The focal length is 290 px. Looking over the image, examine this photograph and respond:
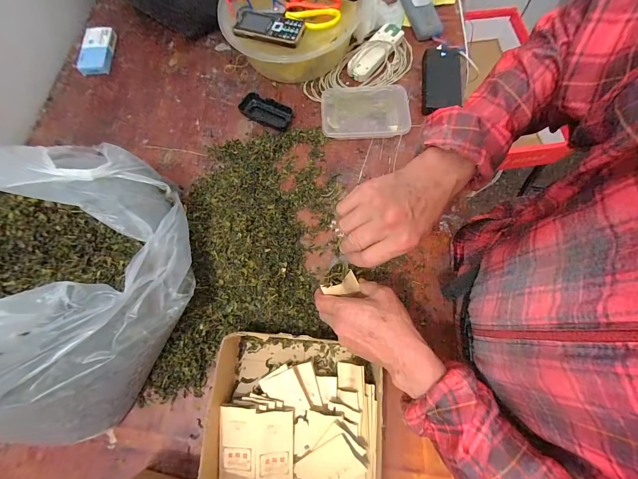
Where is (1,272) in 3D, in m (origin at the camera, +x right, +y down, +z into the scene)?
(-0.393, 0.040, 0.356)

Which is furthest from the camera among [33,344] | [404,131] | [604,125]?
[404,131]

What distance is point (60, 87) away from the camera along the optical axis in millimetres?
630

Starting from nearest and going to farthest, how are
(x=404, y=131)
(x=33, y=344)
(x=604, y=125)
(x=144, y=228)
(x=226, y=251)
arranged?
(x=604, y=125) → (x=33, y=344) → (x=144, y=228) → (x=226, y=251) → (x=404, y=131)

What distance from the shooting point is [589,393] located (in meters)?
0.215

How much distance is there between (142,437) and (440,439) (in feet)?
1.402

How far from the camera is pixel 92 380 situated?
34.0 cm

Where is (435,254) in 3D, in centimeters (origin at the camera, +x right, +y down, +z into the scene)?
(20.4, 2.6, 50.6)

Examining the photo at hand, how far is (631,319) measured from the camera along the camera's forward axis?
192 mm

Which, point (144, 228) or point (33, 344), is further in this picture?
point (144, 228)

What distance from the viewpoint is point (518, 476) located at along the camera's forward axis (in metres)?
0.245

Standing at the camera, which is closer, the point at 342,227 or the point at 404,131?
the point at 342,227

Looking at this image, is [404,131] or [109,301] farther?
[404,131]

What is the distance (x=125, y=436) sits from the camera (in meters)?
0.436

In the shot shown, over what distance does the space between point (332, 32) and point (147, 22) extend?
42.3 cm

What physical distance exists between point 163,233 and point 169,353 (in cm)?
19.6

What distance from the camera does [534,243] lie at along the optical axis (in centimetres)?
28.2

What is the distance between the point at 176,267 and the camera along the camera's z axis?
0.379 m

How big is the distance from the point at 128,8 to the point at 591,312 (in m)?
0.962

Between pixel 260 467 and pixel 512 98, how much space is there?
1.809 feet

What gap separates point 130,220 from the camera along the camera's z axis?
1.275 ft

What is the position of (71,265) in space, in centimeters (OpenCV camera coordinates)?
(-32.0, 3.3, 37.1)

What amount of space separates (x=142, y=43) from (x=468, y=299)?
0.836 meters
